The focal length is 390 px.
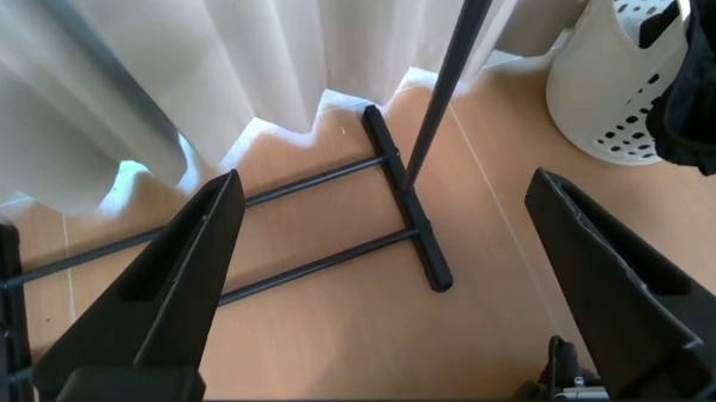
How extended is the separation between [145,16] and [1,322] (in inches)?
24.06

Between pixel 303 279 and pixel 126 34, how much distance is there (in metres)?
0.49

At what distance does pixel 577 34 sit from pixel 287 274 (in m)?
0.71

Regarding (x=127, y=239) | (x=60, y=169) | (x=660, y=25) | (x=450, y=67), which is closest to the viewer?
(x=450, y=67)

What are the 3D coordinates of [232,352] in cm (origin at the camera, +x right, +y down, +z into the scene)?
(-22.7, 27.4, 71.0)

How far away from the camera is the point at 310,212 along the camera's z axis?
798 millimetres

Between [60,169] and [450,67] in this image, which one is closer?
[450,67]

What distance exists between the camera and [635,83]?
61.8 cm

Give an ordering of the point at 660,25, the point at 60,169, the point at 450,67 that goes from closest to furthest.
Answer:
the point at 450,67 < the point at 660,25 < the point at 60,169

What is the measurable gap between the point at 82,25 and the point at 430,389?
738mm

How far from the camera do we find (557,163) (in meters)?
0.85

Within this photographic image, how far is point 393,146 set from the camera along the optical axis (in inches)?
32.16

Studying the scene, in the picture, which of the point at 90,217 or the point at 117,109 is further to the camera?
the point at 90,217

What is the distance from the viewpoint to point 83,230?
77.6cm

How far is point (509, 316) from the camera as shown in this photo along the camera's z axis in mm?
740

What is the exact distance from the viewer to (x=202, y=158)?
2.403ft

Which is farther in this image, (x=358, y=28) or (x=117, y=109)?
(x=358, y=28)

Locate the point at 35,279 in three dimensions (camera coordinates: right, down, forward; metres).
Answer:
(-0.602, 0.147, 0.728)

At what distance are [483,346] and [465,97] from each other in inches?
21.17

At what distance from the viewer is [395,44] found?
676mm

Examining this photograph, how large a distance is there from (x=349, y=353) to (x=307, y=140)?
0.44 meters

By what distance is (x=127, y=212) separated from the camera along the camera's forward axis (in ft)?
2.60

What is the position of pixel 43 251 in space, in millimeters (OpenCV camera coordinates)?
(-613, 99, 760)
